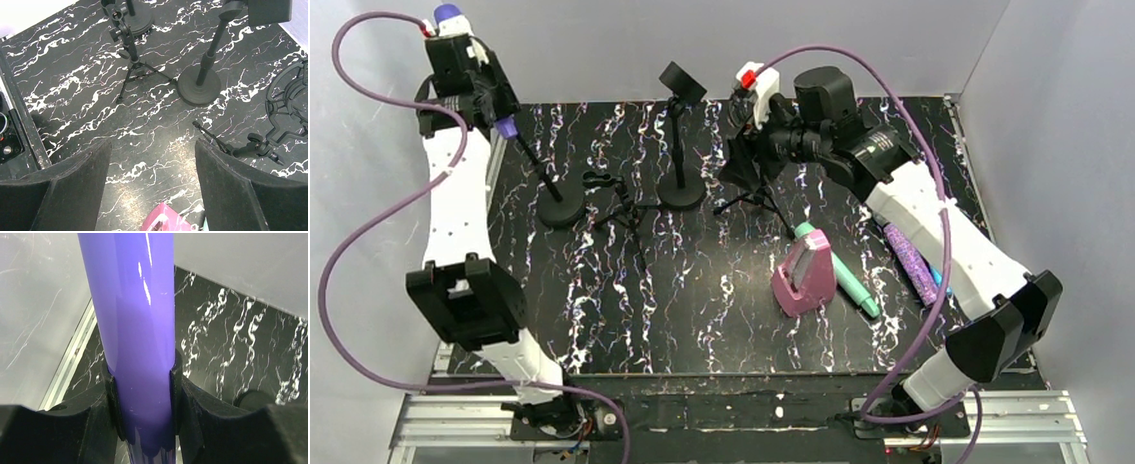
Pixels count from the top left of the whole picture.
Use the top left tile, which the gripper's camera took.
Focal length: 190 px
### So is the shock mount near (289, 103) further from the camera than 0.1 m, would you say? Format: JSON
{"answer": true}

